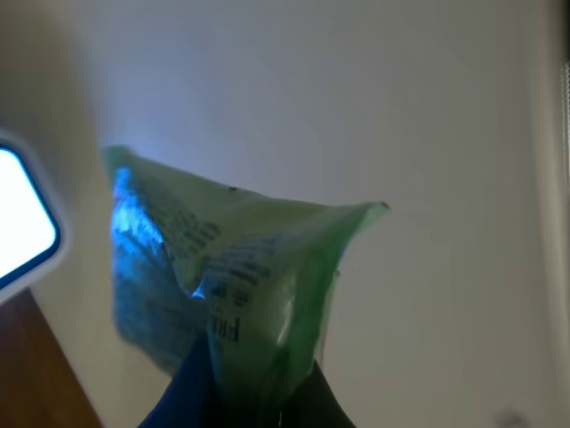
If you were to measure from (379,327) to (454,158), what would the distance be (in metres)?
0.120

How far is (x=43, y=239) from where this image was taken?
21.6 centimetres

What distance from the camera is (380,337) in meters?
0.271

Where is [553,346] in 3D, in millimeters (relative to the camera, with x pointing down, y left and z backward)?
(83, -168, -260)

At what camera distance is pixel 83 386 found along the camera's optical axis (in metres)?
0.326

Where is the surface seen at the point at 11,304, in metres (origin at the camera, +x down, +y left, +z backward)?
(0.070, 0.211, -0.274)

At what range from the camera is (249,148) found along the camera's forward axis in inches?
9.26

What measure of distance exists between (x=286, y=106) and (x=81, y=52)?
0.433ft

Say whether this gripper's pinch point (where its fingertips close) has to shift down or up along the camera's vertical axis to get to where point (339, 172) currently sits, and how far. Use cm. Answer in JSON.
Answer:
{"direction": "up", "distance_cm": 5.9}

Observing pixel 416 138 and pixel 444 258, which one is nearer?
pixel 416 138

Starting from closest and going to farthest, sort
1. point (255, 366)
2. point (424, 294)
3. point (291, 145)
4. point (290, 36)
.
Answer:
1. point (255, 366)
2. point (290, 36)
3. point (291, 145)
4. point (424, 294)

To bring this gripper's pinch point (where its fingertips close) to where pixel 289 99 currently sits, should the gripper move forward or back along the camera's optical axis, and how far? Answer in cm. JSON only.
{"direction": "forward", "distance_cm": 12.8}

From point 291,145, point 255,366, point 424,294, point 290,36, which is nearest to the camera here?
point 255,366

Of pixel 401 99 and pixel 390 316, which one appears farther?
pixel 390 316

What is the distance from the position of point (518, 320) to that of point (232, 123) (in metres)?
0.215

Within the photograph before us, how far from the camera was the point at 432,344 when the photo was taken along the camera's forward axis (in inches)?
10.57

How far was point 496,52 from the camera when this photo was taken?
0.671ft

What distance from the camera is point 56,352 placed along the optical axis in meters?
0.305

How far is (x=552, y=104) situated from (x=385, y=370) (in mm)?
192

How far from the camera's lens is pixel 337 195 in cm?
23.9

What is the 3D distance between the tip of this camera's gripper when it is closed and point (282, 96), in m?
0.164

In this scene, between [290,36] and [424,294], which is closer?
[290,36]

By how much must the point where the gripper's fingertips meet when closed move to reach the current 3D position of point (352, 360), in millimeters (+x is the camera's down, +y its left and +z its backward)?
(70, -57, -186)

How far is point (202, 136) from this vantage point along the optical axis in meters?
0.236

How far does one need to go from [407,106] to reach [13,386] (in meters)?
0.328

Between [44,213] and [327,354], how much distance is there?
0.212 meters

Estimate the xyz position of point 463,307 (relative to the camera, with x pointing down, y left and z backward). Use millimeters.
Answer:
(59, -112, -256)
